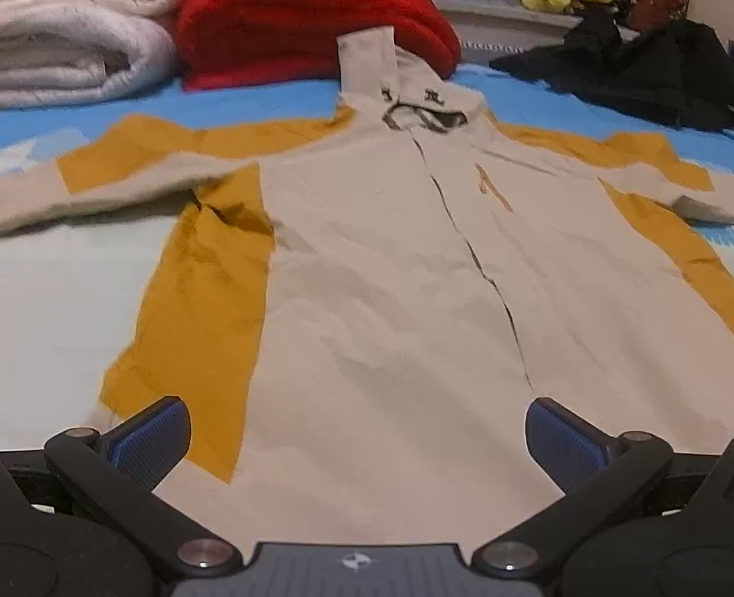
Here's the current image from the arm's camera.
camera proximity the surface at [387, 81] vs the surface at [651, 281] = surface at [651, 281]
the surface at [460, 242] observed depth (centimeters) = 53.9
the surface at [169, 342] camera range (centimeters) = 39.3
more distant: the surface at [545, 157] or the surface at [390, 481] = surface at [545, 157]
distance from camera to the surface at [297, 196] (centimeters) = 58.5
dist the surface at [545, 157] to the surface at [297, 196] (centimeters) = 39.3
